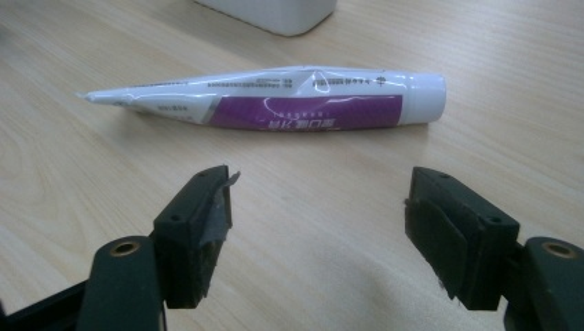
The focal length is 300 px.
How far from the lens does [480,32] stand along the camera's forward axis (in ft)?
0.72

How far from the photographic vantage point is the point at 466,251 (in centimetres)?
6.9

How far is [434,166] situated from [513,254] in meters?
0.10

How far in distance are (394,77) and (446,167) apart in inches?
2.18

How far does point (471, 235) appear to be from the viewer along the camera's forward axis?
0.224 feet

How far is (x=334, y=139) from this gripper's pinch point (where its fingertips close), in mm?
68

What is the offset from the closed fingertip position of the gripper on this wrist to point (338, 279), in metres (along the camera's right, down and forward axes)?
(0.012, 0.044, 0.021)

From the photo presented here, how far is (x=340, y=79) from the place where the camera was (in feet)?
0.53

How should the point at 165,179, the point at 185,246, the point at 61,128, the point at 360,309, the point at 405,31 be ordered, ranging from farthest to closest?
the point at 405,31 > the point at 61,128 > the point at 165,179 > the point at 360,309 > the point at 185,246

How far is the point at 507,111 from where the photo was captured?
178mm

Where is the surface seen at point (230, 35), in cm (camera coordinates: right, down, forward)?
(-4.9, -10.5, 24.1)

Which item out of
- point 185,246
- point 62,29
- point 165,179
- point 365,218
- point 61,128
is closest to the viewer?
point 185,246

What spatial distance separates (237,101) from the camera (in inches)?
6.44

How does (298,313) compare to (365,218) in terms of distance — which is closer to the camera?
(298,313)

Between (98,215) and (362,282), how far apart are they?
0.14m

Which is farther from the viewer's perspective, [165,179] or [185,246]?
[165,179]

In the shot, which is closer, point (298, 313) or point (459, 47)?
point (298, 313)

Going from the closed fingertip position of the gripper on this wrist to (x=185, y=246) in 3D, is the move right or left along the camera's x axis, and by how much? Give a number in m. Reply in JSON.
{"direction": "left", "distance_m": 0.032}

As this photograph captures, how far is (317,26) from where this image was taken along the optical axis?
238 mm

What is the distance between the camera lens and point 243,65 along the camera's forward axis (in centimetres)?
21.9

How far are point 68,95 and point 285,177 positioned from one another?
6.92 inches

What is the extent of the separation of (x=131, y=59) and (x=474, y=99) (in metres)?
0.25

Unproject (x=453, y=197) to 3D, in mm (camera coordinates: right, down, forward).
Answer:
(41, 8, 76)

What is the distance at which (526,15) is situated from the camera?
22.6cm

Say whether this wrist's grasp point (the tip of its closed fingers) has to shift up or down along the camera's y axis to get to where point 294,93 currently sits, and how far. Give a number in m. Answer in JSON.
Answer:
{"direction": "up", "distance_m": 0.046}

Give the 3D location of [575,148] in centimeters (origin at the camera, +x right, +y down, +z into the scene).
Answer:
(15.3, -0.9, 16.0)

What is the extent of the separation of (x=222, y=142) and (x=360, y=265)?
104 mm
